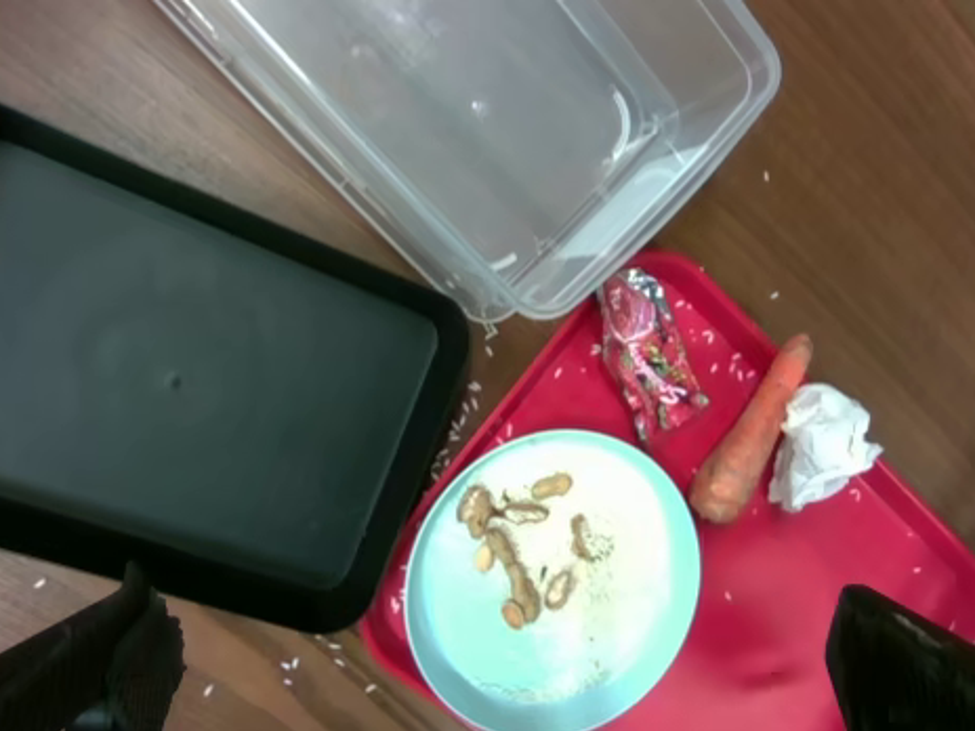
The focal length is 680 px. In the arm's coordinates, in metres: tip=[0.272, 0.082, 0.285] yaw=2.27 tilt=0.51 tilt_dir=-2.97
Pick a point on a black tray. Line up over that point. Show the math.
Black tray: pixel (146, 387)
Where the gripper would land: (356, 425)
Error right in the picture ~ -0.106 m
Error up in the picture ~ 0.020 m
Picture right, in the arm's axes = (cos(yaw), sin(yaw)) = (cos(2.27), sin(2.27)) = (-0.644, 0.765)
Picture up, in the arm's axes = (-sin(yaw), cos(yaw)) = (-0.765, -0.644)
Move = error right * picture right + error up * picture up = -0.106 * (-0.644, 0.765) + 0.020 * (-0.765, -0.644) = (0.053, -0.094) m
New position = tip + move = (0.272, 0.082) + (0.053, -0.094) = (0.325, -0.012) m
Distance to move = sqrt(0.053**2 + (-0.094)**2) = 0.108 m
Lined up already (within 0.02 m)? 0.108 >= 0.02, so no
